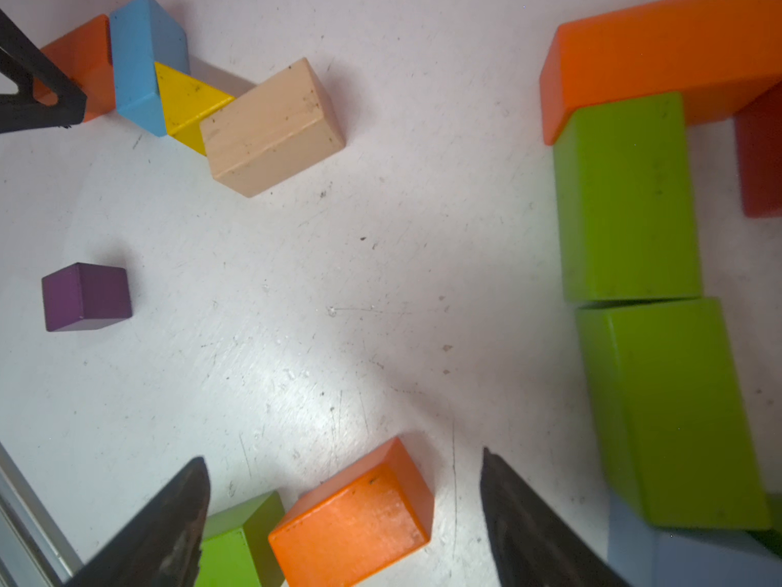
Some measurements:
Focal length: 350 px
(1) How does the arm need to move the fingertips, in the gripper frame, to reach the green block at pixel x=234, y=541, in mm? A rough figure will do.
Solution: left: 49; down: 69; forward: 21
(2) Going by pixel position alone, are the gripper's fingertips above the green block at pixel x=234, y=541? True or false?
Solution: True
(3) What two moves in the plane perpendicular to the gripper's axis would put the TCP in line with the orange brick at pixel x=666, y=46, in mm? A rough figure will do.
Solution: right: 103; up: 101
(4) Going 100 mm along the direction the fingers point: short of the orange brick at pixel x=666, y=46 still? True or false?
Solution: False
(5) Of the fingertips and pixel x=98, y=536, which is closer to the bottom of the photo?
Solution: Pixel x=98, y=536
